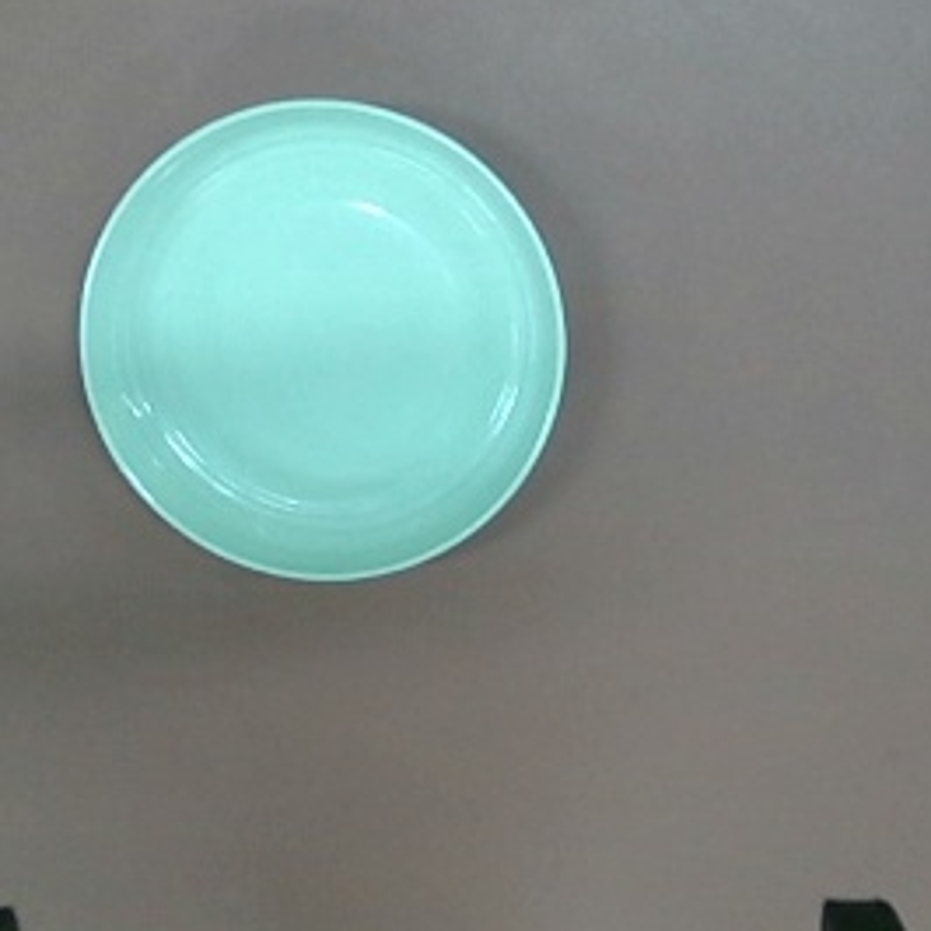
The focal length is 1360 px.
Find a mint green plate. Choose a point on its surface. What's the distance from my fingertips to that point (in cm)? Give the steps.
Where the fingertips would meet: at (422, 929), depth ≈ 16.4 cm
Mint green plate: at (320, 292), depth ≈ 56.9 cm
Ahead = object depth - fingertip depth = 56.9 - 16.4 = 40.5 cm
Right of the fingertips ≈ -6.9 cm
Down from the fingertips ≈ -12.0 cm
Distance = √(ahead² + right² + down²) = √(40.5² + (-6.9)² + (-12.0)²) = 42.8 cm
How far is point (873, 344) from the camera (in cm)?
57.7
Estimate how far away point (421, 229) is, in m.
0.563
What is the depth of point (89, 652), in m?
0.608
